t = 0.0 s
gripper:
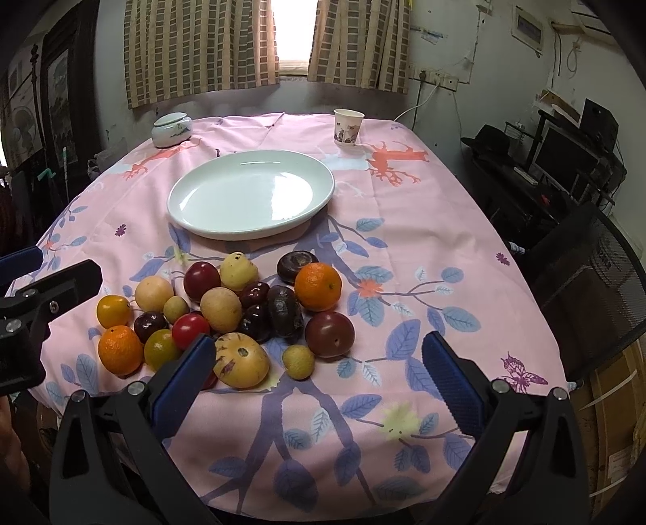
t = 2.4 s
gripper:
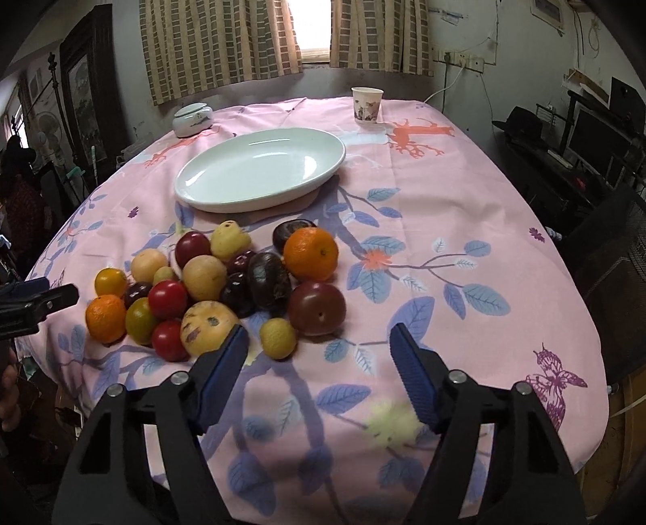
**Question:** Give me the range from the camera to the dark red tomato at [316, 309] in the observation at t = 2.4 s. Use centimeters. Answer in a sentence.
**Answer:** The distance between the lens and the dark red tomato at [316, 309] in the observation at t = 2.4 s is 15.9 cm.

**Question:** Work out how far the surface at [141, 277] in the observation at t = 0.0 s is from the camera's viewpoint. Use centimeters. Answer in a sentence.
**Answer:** Looking through the camera, the surface at [141, 277] in the observation at t = 0.0 s is about 25.0 cm away.

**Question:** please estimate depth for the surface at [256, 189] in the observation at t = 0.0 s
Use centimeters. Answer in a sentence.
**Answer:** Measured from the camera, the surface at [256, 189] in the observation at t = 0.0 s is 38.3 cm away.

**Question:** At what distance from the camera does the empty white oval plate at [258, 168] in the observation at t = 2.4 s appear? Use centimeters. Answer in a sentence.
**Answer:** The distance from the camera to the empty white oval plate at [258, 168] in the observation at t = 2.4 s is 36.1 cm.

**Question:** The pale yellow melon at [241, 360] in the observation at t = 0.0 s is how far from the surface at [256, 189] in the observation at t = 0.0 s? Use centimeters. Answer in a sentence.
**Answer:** Going straight from the surface at [256, 189] in the observation at t = 0.0 s to the pale yellow melon at [241, 360] in the observation at t = 0.0 s covers 29.4 cm.

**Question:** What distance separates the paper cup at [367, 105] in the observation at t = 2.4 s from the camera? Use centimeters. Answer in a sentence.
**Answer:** The camera is separated from the paper cup at [367, 105] in the observation at t = 2.4 s by 46.6 cm.

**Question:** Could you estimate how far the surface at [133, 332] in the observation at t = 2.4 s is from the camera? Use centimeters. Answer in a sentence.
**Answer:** The image puts the surface at [133, 332] in the observation at t = 2.4 s at a depth of 15.4 cm.

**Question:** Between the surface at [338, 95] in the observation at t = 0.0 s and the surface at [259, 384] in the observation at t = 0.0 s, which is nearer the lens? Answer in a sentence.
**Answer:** Looking at the surface at [259, 384] in the observation at t = 0.0 s and the surface at [338, 95] in the observation at t = 0.0 s, what sits nearer the lens is the surface at [259, 384] in the observation at t = 0.0 s.

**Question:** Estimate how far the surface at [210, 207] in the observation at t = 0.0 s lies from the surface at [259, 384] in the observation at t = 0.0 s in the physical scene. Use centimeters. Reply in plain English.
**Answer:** Straight-line distance, the surface at [259, 384] in the observation at t = 0.0 s to the surface at [210, 207] in the observation at t = 0.0 s: 27.3 cm.

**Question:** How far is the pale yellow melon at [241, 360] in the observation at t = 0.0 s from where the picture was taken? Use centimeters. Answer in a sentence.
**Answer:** From the lens, the pale yellow melon at [241, 360] in the observation at t = 0.0 s is about 16.6 cm away.

